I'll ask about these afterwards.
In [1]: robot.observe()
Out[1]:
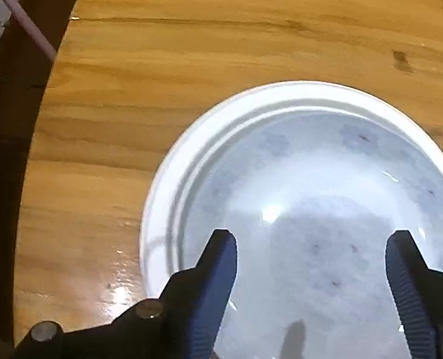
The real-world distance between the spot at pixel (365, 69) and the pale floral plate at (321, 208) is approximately 13.3 centimetres.
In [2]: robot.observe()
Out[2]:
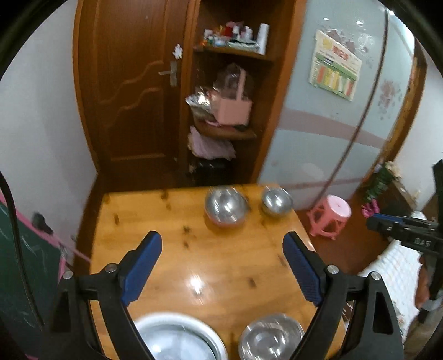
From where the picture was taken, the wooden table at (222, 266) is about 40.3 centimetres away.
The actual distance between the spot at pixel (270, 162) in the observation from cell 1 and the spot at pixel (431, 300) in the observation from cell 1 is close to 15.2 centimetres.
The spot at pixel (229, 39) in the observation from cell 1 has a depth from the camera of 27.6 centimetres.
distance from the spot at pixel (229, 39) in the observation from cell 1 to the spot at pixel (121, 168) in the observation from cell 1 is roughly 13.0 centimetres
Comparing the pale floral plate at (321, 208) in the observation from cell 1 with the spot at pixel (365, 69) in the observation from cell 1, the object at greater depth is the spot at pixel (365, 69) in the observation from cell 1.
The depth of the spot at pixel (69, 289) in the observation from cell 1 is 21.4 centimetres.
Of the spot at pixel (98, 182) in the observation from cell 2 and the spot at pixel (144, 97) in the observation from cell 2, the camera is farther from the spot at pixel (98, 182) in the observation from cell 2.
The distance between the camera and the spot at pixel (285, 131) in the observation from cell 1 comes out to 21.9 centimetres.
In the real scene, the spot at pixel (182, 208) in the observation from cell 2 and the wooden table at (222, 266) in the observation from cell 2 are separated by 21.5 centimetres, point to point.
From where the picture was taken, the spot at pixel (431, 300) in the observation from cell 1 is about 7.7 centimetres away.
